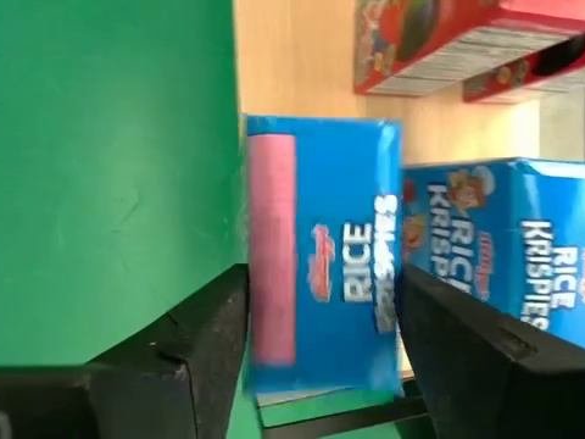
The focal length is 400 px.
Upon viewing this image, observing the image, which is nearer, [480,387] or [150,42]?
[480,387]

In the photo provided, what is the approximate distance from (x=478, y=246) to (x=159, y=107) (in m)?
0.295

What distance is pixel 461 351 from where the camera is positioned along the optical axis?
0.239 feet

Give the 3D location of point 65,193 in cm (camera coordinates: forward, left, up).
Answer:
(33.2, 19.0, 2.2)

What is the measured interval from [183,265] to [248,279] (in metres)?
0.275

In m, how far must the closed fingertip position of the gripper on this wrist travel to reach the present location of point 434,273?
0.066

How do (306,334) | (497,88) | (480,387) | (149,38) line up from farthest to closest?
(149,38) → (497,88) → (306,334) → (480,387)

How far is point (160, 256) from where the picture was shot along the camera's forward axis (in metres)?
0.353

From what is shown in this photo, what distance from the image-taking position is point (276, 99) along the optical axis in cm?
21.9

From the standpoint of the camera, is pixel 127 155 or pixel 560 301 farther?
pixel 127 155

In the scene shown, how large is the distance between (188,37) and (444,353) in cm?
34.4

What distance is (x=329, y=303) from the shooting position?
0.100 metres

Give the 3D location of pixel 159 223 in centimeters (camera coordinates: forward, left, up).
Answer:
(35.1, 11.7, -0.4)

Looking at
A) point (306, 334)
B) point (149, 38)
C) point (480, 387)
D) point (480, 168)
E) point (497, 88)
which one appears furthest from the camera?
point (149, 38)

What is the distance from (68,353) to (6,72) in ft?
0.776

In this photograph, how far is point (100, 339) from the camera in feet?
1.140

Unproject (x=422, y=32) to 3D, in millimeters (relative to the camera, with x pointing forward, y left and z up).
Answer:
(157, -52, 74)

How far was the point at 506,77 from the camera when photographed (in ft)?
0.689

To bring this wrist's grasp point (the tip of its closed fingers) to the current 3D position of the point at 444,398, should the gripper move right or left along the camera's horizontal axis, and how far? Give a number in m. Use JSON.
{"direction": "right", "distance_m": 0.020}

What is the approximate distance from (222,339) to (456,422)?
0.048 metres

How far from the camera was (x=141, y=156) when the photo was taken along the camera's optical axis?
1.126ft

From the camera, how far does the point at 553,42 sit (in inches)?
5.47

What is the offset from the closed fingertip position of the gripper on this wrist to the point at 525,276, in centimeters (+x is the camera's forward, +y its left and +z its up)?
(0.8, -5.8, 0.1)

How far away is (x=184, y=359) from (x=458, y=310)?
51 mm

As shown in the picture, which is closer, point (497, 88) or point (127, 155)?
point (497, 88)

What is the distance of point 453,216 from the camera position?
0.146m

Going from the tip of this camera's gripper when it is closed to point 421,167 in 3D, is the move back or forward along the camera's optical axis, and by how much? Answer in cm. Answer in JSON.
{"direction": "forward", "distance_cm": 6.0}
